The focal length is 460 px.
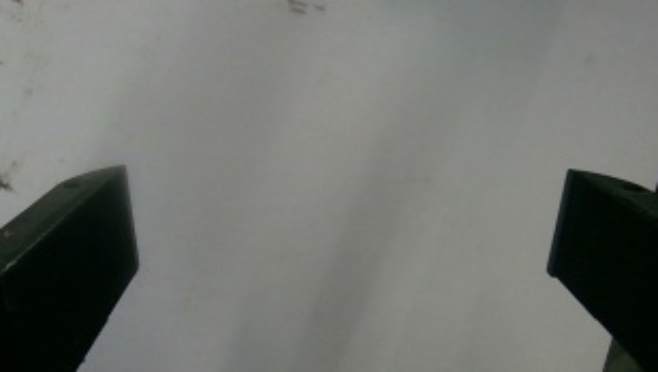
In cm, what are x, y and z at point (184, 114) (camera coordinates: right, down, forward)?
(-6.0, -3.0, 18.7)

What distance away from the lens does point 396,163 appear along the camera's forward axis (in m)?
0.191

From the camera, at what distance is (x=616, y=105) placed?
0.646ft

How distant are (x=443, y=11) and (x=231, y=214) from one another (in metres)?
0.121

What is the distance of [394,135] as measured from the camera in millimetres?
191

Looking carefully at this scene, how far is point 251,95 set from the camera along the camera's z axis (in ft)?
0.618

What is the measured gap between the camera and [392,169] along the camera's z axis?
0.191 metres

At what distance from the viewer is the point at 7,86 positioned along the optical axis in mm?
183

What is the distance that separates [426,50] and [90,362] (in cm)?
18.7

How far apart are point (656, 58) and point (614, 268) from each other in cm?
15.7

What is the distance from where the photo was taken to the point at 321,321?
0.187 m

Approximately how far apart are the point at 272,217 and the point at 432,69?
0.090 meters

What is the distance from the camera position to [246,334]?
7.29 inches

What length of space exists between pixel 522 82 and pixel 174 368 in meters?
0.183

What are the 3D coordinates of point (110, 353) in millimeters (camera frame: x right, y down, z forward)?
(-88, 68, 182)

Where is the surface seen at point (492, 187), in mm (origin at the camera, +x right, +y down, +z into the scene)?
(66, 0, 193)

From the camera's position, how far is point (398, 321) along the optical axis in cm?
18.9

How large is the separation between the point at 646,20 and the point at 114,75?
0.223m
